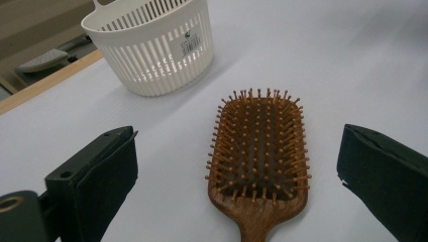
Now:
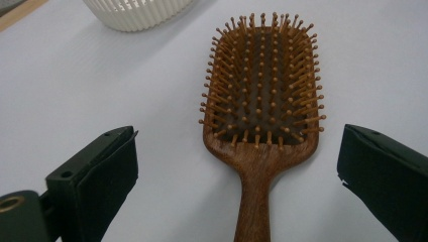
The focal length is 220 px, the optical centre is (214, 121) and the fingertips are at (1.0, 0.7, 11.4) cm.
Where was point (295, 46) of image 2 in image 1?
[285, 116]
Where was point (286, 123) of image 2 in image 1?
[278, 181]
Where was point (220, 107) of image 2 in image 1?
[223, 165]
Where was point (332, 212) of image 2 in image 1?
out of view
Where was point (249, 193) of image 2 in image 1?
out of view
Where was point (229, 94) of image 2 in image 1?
[231, 155]
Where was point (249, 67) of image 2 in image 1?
[248, 132]
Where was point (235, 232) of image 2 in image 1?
out of view
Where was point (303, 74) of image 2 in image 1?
[292, 139]
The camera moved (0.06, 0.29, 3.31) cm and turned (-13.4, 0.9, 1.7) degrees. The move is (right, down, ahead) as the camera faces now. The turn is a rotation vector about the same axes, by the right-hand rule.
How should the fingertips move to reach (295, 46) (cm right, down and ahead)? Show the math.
Match in image 1: (285, 116)
Lens distortion: small
With the camera's turn undone = (285, 116) rotated by (13.4, -0.9, -1.7) degrees = (283, 61)
Parallax in y = 61 - 46 = 15 px
Pixels from centre = 61 - 121 = -60 px
Depth = (focal length * move down - pixels from centre * move ahead) / parallax = (220 * 0.29 - (-60) * 3.31) / 15 = (63.8 - (-198.6)) / 15 = 262.4 / 15 = 17.5 cm
Right of the camera = (x - centre x) * depth / focal length = (295 - 214) * 17.5 / 220 = 6.4 cm
Down from the camera = (y - centre y) * depth / focal length = (46 - 121) * 17.5 / 220 = -6.0 cm
Offset = (right, down, depth) - fingertips = (6.4, -6.0, 17.5) - (1.0, 0.7, 11.4) = (5.4, -6.7, 6.1) cm
Between the fingers? no
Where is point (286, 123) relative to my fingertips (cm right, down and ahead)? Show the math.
Match in image 1: (278, 181)
Lens distortion: small
With the camera's turn undone = (278, 181) rotated by (13.4, -0.9, -1.7) degrees = (273, 126)
Parallax in x = 273 - 286 = -13 px
Pixels from centre = 273 - 214 = 59 px
Depth = (focal length * move right - pixels from centre * move ahead) / parallax = (220 * 0.06 - 59 * 3.31) / (-13) = (13.2 - 195.29) / (-13) = -182.09 / (-13) = 14.0 cm
Right of the camera = (x - centre x) * depth / focal length = (286 - 214) * 14.0 / 220 = 4.6 cm
Down from the camera = (y - centre y) * depth / focal length = (123 - 121) * 14.0 / 220 = 0.1 cm
Offset = (right, down, depth) - fingertips = (4.6, 0.1, 14.0) - (1.0, 0.7, 11.4) = (3.6, -0.6, 2.6) cm
Between the fingers? no
